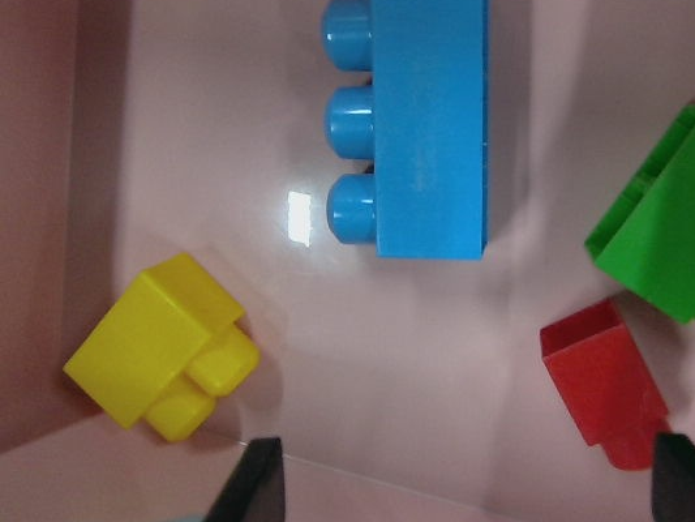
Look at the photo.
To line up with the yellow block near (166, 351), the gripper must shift left.
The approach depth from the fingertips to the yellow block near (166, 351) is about 0.08 m.
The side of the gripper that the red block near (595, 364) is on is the right.
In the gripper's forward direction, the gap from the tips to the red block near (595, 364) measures 0.05 m.
